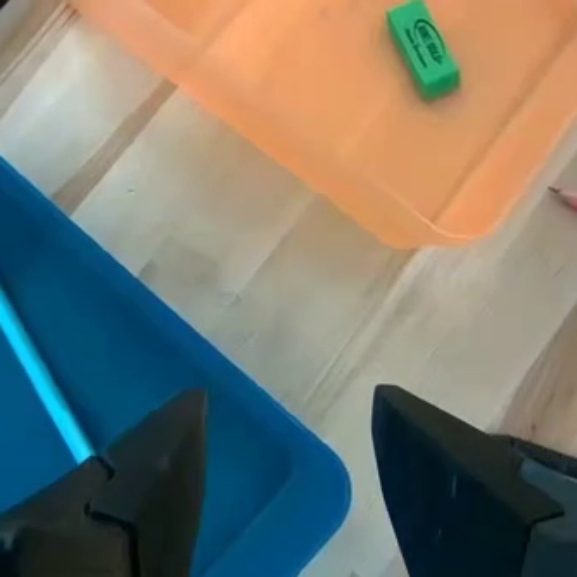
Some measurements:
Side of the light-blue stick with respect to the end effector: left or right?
Left.
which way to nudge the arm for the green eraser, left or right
Right.
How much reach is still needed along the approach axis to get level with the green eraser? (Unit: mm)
209 mm.
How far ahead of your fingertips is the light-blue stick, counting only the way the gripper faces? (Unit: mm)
142 mm.
